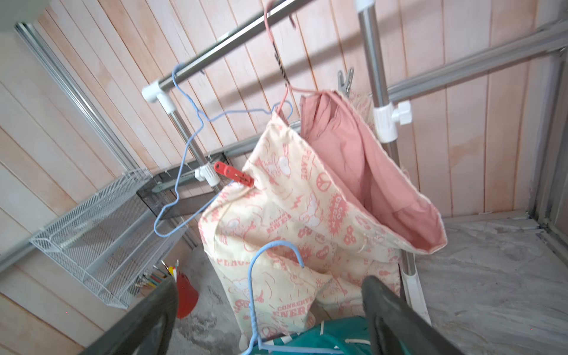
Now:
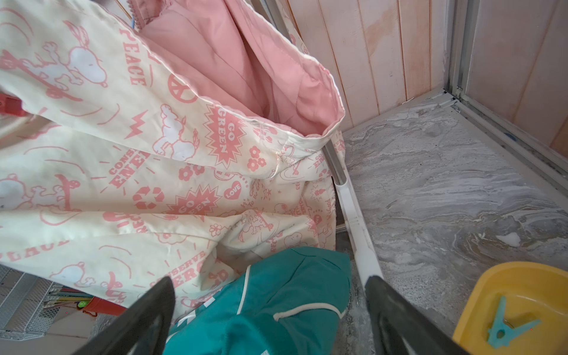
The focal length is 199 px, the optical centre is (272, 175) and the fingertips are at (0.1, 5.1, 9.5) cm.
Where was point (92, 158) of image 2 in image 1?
[268, 214]
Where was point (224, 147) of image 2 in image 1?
[333, 223]
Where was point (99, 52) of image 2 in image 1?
[290, 158]
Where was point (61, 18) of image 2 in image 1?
[282, 142]
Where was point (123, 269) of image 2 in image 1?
[268, 291]
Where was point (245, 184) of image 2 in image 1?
[332, 250]
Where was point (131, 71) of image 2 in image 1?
[302, 170]
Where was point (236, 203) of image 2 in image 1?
[321, 263]
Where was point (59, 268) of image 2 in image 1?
[240, 278]
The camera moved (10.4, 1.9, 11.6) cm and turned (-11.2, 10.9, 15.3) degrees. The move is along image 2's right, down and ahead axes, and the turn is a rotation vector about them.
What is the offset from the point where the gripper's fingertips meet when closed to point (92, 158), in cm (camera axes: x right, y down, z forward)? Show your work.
Same point in image 1: (268, 214)
Lens distortion: small
With the camera's turn undone = (268, 214) rotated by (11.2, -10.9, -15.3) degrees = (236, 180)
Parallax in x = 236 − 92 = 144 px
Pixels from centre = 236 − 272 = -36 px
Depth = (focal length × move right − pixels from centre × move ahead) / parallax = (199 × 10.4 − (-36) × 11.6) / 144 = (2069.6 − (-417.6)) / 144 = 2487.2 / 144 = 17.3 cm
Right of the camera = (x − centre x) × depth / focal length = (92 − 272) × 17.3 / 199 = -15.6 cm
Down from the camera = (y − centre y) × depth / focal length = (158 − 175) × 17.3 / 199 = -1.5 cm
From the fingertips = (right, down, depth) − fingertips = (-15.6, -1.5, 17.3) − (0.1, 5.1, 9.5) = (-15.7, -6.6, 7.8) cm
Between the fingers? no
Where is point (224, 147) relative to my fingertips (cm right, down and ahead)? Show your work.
Same point in image 1: (333, 223)
Lens distortion: small
With the camera's turn undone = (333, 223) rotated by (11.2, -10.9, -15.3) degrees = (298, 171)
Parallax in x = 298 − 224 = 74 px
Pixels from centre = 298 − 272 = 26 px
Depth = (focal length × move right − pixels from centre × move ahead) / parallax = (199 × 10.4 − 26 × 11.6) / 74 = (2069.6 − 301.6) / 74 = 1768 / 74 = 23.9 cm
Right of the camera ≈ -5.8 cm
Down from the camera ≈ -3.1 cm
From the fingertips = (right, down, depth) − fingertips = (-5.8, -3.1, 23.9) − (0.1, 5.1, 9.5) = (-5.9, -8.2, 14.4) cm
Between the fingers? no
